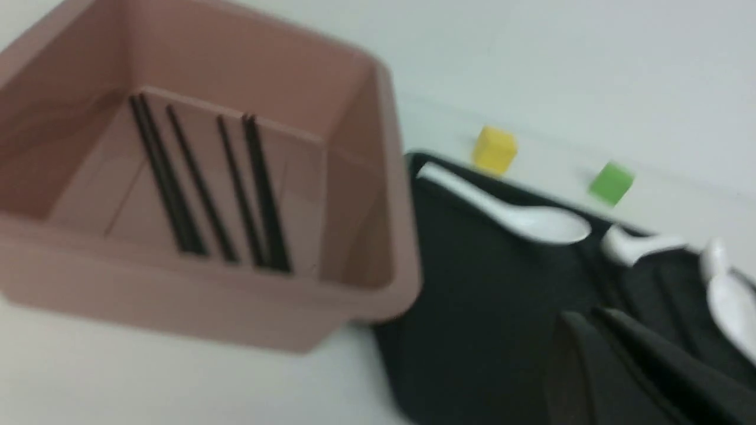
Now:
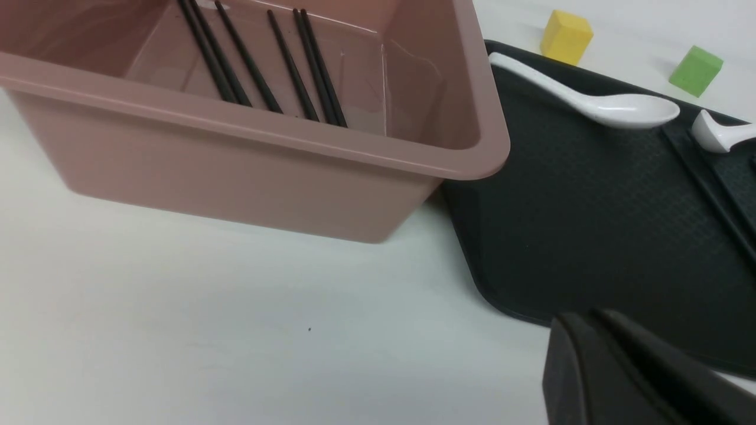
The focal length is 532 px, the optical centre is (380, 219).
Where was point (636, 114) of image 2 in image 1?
[553, 233]
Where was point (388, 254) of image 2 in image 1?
[312, 368]
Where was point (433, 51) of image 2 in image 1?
[366, 175]
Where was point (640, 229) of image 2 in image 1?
[548, 341]
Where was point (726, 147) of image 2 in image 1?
[631, 262]
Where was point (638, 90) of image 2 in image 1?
[557, 204]
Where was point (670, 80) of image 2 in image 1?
[588, 190]
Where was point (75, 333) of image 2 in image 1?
out of view
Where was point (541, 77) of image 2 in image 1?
[469, 190]
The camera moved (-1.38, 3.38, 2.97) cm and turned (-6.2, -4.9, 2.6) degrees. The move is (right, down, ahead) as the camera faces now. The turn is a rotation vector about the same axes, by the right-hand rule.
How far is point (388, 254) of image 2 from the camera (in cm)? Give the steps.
Match in image 1: (312, 368)
Lens distortion: small
Corrected for the turn = (312, 368) rotated by (6.2, 4.9, -2.6) degrees = (364, 309)
Shift in y = 309 - 254 = 55 px
Pixels from centre = 309 - 219 = 90 px
Depth = (focal length * move down - pixels from centre * move ahead) / shift = (532 * 3.38 - 90 * 2.97) / 55 = (1798.16 - 267.3) / 55 = 1530.86 / 55 = 27.8 cm
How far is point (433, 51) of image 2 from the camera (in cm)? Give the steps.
Match in image 1: (366, 175)
Lens distortion: small
Corrected for the turn = (366, 175) rotated by (6.2, 4.9, -2.6) degrees = (408, 116)
Shift in y = 116 - 51 = 65 px
Pixels from centre = 116 - 219 = -103 px
Depth = (focal length * move down - pixels from centre * move ahead) / shift = (532 * 3.38 - (-103) * 2.97) / 65 = (1798.16 - (-305.91)) / 65 = 2104.07 / 65 = 32.4 cm
